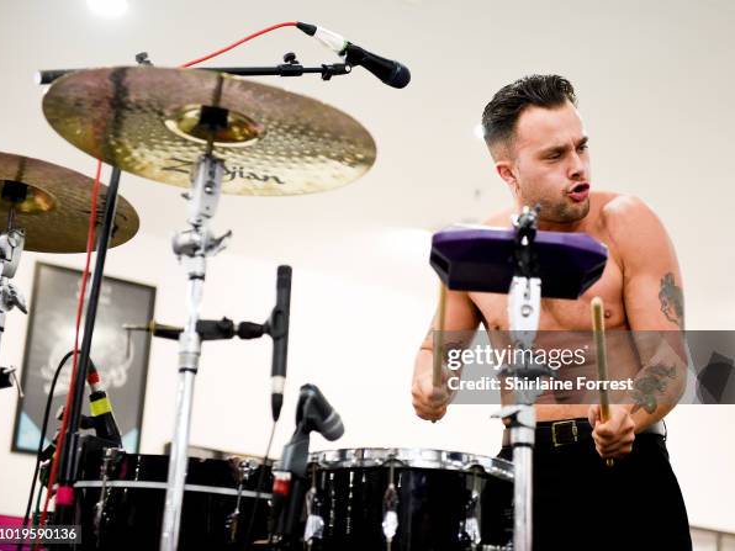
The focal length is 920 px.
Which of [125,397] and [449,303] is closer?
[449,303]

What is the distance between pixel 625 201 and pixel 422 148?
345cm

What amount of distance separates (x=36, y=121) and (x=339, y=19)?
2361 mm

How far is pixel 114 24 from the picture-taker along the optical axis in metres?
4.83

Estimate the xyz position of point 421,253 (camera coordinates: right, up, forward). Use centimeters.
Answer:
(45, 19, 775)

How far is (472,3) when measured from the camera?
4509mm

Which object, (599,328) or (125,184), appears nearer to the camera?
(599,328)

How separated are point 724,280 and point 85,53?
554 cm

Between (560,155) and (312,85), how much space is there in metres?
3.08

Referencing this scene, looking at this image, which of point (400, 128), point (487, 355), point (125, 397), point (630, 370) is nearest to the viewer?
point (630, 370)

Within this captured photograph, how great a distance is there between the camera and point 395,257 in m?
7.81

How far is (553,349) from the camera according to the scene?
2617 mm

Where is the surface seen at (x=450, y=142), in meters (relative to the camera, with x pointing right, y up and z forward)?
(0.53, 0.85, 5.85)

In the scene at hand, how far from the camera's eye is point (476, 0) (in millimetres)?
4490

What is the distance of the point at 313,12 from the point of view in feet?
15.1

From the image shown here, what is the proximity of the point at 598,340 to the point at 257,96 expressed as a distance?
0.83m

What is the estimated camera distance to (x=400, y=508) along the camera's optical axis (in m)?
2.10

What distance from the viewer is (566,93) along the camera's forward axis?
8.73 feet

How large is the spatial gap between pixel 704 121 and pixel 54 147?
4.19 meters

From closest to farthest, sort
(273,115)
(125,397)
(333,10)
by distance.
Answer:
(273,115)
(333,10)
(125,397)

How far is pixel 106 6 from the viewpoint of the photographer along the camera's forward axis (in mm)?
4700

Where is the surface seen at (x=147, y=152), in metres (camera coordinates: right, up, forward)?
(-0.51, 0.29, 2.13)

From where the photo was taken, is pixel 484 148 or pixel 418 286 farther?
pixel 418 286
